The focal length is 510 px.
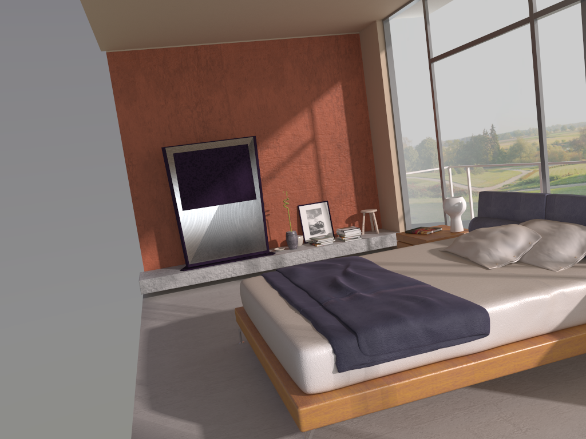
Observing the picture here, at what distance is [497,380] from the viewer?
308 centimetres

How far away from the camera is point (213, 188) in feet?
21.4

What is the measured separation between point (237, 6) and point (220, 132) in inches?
75.9

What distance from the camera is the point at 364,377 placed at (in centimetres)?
259

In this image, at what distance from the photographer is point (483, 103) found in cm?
2196

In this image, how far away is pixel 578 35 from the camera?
66.1ft

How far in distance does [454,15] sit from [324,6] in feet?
60.6

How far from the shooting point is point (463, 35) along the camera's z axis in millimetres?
21833

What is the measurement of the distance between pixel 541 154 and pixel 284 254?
3.37 metres

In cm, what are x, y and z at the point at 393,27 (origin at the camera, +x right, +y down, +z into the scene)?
(454, -868, 2295)

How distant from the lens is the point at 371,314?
2.77 metres

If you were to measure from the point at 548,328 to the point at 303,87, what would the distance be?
513cm

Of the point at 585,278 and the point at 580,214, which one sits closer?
the point at 585,278

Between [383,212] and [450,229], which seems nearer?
[450,229]

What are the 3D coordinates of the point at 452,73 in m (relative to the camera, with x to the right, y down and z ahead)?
(7.01, -6.41, 22.24)

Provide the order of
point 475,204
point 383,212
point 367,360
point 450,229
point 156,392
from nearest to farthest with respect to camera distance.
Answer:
point 367,360
point 156,392
point 450,229
point 383,212
point 475,204

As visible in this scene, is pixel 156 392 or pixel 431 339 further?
pixel 156 392

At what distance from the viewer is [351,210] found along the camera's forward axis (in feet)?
24.6

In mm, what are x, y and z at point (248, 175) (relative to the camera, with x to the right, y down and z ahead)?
(-587, -579, 6629)

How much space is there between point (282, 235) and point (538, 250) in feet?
13.9

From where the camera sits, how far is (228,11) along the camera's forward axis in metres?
5.49

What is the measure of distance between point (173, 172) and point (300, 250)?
194cm

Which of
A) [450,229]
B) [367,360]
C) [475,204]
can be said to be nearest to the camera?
[367,360]
